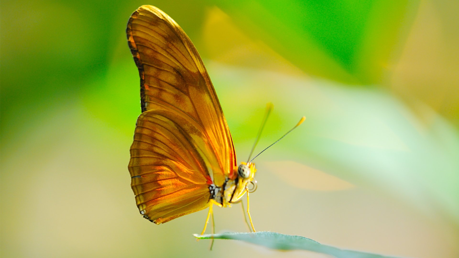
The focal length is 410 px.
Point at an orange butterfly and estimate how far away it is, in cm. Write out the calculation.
Position in the image: (179, 126)
Edge pixels: (150, 5), (201, 233)
Apparent size = √((201 - 150)² + (233 - 5)²) = 234 px
Physical size ≈ 5.1 cm
Distance = focal length × physical size / apparent size = 410 × 5.1 / 234 = 8.9 cm
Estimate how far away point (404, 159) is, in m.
0.098
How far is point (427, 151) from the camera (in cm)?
9.7
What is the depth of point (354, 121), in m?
0.110
